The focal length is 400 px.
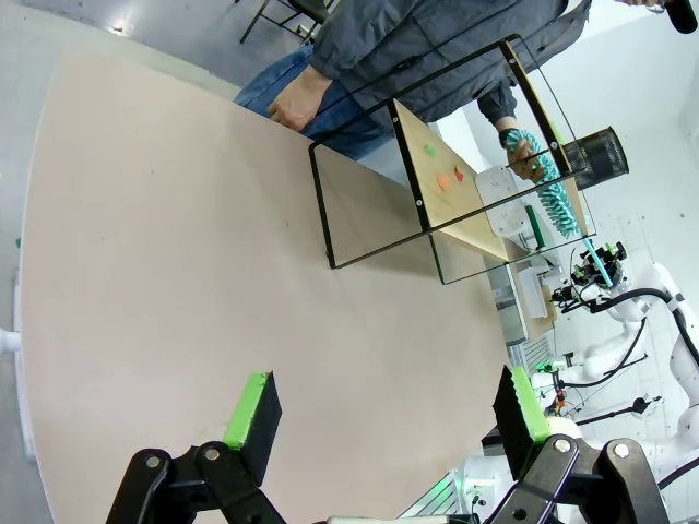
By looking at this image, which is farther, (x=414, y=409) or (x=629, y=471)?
(x=414, y=409)

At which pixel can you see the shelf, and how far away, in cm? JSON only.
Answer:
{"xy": [438, 176], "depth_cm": 55.5}

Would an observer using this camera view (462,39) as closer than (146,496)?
No

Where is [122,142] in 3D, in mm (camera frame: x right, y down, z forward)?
(-230, -128, 343)

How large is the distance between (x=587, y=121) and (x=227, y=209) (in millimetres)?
3375

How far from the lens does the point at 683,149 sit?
251.3 cm

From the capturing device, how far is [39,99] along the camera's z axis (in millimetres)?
890

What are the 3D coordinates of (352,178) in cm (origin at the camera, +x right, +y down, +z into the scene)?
(0.5, -16.0, 69.5)

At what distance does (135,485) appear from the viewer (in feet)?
0.261

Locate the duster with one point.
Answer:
(552,195)

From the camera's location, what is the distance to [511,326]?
203.9cm

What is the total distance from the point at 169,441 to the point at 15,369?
660 mm

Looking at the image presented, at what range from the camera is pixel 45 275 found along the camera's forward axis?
24.8 centimetres

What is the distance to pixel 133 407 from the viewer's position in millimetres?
278

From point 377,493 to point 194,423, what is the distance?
0.292 meters

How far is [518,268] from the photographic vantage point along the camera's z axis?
2114 millimetres

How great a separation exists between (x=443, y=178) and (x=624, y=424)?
11.216ft

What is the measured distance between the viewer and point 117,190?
32.5 centimetres

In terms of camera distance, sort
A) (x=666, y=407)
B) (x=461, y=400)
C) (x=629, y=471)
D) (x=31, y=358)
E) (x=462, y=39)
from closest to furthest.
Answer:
(x=629, y=471), (x=31, y=358), (x=462, y=39), (x=461, y=400), (x=666, y=407)
